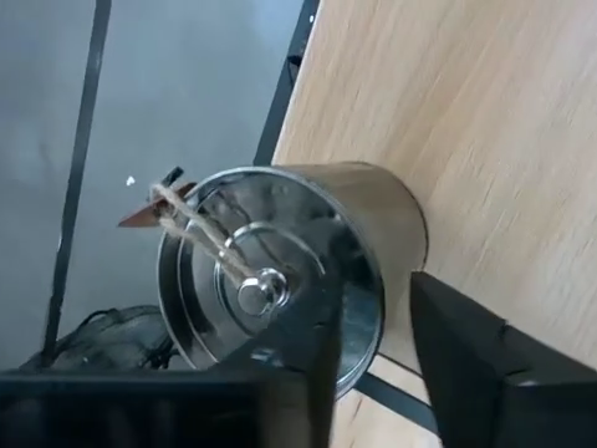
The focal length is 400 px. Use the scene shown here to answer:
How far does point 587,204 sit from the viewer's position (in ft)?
0.50

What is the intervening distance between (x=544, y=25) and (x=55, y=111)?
1817 mm

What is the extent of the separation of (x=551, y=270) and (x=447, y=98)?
0.09 metres

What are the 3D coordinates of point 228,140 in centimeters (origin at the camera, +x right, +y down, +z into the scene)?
(-21.8, -26.6, 130.9)

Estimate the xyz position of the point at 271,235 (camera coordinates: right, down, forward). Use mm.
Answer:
(-7, 3, 119)

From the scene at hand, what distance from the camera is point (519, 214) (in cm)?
16.4

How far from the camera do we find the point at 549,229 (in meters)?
0.16

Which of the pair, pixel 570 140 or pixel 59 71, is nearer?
pixel 570 140

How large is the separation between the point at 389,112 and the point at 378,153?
0.02m

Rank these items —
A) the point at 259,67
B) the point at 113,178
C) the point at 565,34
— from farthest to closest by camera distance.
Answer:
the point at 113,178
the point at 259,67
the point at 565,34

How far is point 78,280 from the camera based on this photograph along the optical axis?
1723 mm

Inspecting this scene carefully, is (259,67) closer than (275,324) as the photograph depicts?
No

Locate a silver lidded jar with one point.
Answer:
(270,280)

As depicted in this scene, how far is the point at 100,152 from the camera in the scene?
5.119 feet

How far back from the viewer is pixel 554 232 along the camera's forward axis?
0.521 feet

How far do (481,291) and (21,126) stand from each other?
1980mm

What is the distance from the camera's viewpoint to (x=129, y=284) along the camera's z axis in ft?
5.25

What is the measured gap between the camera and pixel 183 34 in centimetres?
131.7
